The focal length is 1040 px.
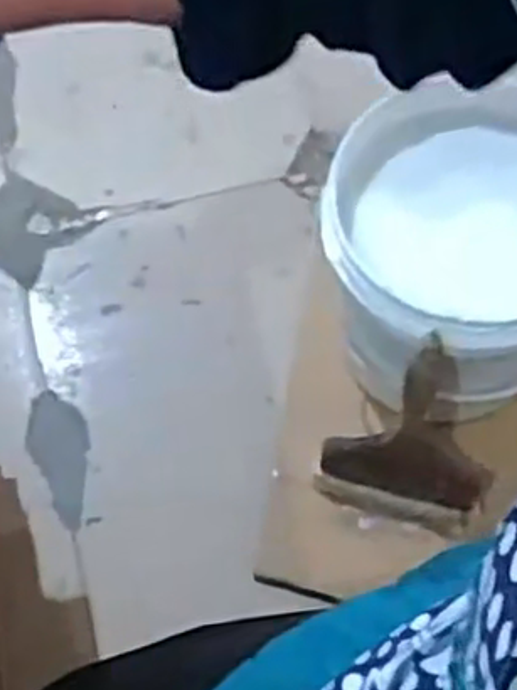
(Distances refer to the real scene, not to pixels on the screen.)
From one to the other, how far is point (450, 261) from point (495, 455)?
0.172 metres

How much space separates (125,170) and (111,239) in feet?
0.231

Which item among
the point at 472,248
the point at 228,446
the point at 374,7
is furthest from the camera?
the point at 228,446

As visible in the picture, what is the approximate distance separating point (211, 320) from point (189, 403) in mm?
82

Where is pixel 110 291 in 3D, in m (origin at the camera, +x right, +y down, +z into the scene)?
(-0.137, -0.048, 0.976)

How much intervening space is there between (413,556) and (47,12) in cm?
54.9

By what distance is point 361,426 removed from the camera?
0.888m

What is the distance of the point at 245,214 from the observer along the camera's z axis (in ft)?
3.300

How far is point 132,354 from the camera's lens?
0.942 metres

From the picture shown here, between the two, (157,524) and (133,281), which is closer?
(157,524)

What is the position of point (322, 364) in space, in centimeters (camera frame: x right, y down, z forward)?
(5.6, 1.7, 91.4)

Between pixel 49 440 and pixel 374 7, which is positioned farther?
pixel 49 440

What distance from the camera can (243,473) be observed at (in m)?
0.890

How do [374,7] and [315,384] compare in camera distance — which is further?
[315,384]

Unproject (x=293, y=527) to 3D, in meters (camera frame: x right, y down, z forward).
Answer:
(0.029, 0.152, 0.859)

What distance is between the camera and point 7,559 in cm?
85.2

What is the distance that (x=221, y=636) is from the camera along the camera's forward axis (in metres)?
0.639

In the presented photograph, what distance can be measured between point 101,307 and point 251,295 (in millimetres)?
139

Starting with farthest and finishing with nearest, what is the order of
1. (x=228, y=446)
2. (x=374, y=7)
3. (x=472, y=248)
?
(x=228, y=446), (x=472, y=248), (x=374, y=7)

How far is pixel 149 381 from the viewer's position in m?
0.929

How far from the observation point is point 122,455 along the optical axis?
90.1cm

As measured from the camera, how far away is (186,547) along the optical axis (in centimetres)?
87.4
